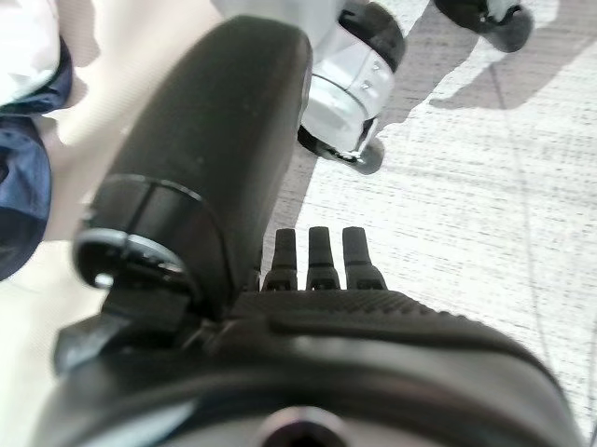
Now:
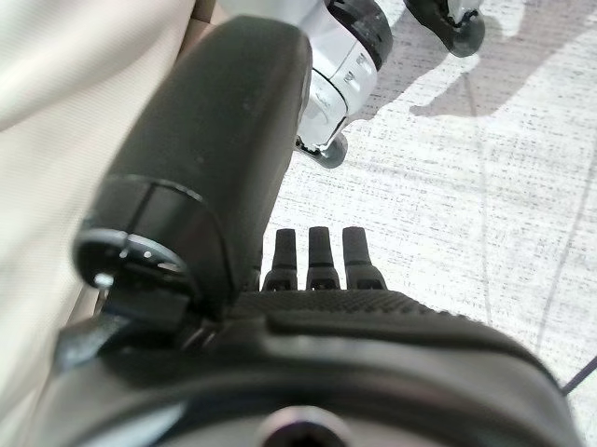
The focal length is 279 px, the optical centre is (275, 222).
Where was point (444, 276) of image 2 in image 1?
[498, 283]
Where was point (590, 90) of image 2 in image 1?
out of view
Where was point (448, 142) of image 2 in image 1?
[494, 141]
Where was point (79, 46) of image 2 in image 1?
[131, 72]
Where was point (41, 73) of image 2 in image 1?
[98, 99]
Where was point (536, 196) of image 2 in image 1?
[595, 194]
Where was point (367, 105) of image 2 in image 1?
[402, 109]
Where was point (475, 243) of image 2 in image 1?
[531, 248]
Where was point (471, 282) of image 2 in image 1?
[529, 290]
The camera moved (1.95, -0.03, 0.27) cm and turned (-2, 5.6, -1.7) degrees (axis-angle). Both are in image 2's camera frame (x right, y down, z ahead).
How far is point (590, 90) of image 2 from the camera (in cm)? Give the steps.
Match in image 1: out of view, so can't triangulate
Depth by eye ≈ 44.8 cm
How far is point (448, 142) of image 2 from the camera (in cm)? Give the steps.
Match in image 1: (494, 141)
Lens distortion: small
Without the rotation = (494, 141) rotated by (2, -5.6, 1.7) degrees = (457, 142)
Parallax in x = 457 − 448 = 9 px, too small to triangulate
Depth by eye ≈ 51.7 cm
